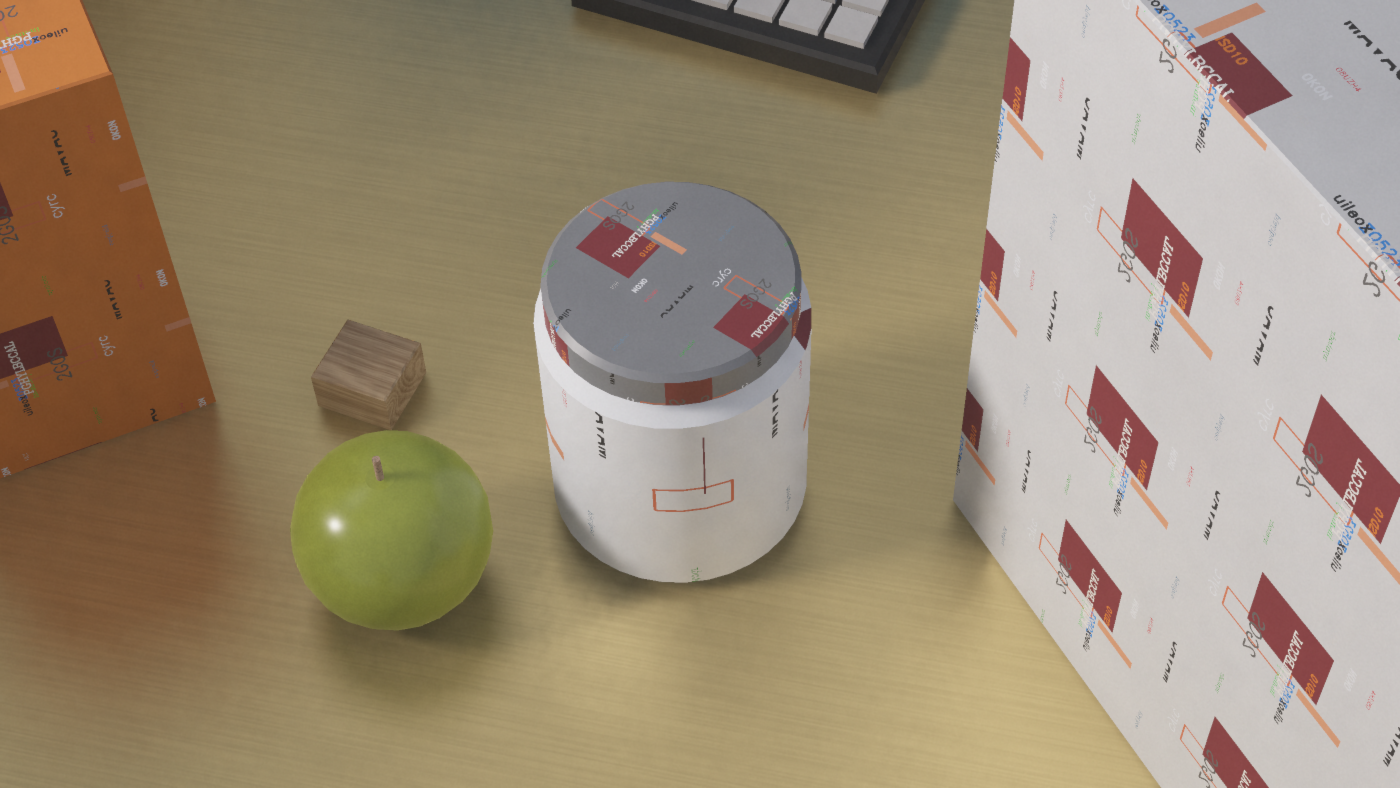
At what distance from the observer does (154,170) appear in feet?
2.879

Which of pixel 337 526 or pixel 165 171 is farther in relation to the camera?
pixel 165 171

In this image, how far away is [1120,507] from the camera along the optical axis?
659 millimetres

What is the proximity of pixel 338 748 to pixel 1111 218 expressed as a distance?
11.89 inches

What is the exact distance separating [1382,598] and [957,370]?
0.283 metres

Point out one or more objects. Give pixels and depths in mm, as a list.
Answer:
- jar (675, 380): 674 mm

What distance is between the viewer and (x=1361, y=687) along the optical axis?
572 millimetres

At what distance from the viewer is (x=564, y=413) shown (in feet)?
2.322

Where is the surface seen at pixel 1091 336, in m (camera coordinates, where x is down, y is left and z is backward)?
(-0.016, -0.107, -0.632)

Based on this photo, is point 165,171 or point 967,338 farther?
point 165,171

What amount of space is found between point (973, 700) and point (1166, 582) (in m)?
0.104

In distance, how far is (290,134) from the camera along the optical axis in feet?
2.911

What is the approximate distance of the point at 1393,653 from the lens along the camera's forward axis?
0.551m

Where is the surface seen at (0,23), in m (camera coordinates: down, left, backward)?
(-0.111, 0.210, -0.692)

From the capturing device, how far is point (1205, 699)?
65.9cm

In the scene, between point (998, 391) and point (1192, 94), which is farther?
point (998, 391)

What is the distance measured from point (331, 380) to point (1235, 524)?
331mm

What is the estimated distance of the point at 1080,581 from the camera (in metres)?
0.707
